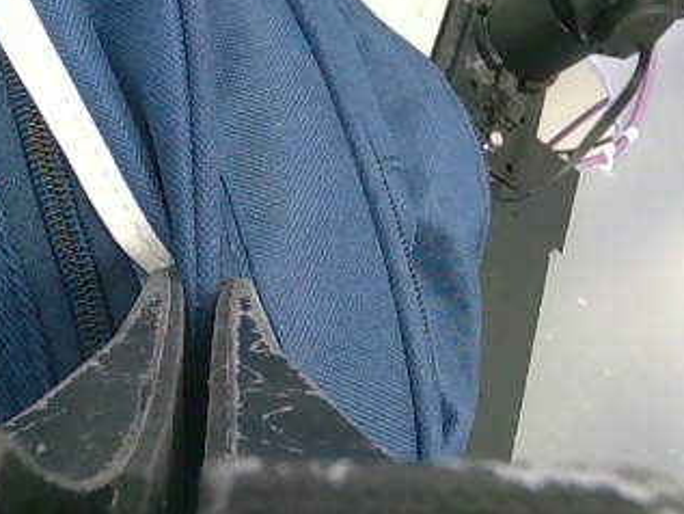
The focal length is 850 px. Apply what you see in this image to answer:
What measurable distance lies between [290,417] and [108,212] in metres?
0.070

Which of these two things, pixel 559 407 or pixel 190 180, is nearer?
pixel 190 180

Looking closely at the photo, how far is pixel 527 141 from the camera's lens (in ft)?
1.791

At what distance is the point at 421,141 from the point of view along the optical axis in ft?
0.643

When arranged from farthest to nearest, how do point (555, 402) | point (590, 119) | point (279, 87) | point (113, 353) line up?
1. point (590, 119)
2. point (555, 402)
3. point (279, 87)
4. point (113, 353)

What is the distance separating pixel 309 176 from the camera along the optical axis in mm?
170

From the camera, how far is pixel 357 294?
17.2 cm

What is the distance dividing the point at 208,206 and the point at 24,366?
0.042 m

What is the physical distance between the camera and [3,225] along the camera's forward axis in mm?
145

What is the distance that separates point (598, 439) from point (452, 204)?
0.363 m

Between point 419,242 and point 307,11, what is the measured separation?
0.056m

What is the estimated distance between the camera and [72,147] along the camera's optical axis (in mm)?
144

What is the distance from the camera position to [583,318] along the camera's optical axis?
0.536m

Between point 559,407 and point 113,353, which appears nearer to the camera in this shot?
point 113,353

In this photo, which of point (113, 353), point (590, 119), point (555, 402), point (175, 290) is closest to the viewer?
point (113, 353)

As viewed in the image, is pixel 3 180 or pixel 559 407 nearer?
pixel 3 180

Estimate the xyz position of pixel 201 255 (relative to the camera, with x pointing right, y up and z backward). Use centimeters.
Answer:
(-2.4, 0.0, -14.4)

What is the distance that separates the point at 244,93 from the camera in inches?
6.49

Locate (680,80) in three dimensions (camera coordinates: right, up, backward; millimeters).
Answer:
(262, 138, -679)

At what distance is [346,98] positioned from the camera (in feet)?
0.594

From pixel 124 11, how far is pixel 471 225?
0.091 m

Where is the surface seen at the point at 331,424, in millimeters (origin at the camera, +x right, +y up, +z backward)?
(-1, -16, -86)

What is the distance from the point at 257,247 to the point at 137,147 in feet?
0.095
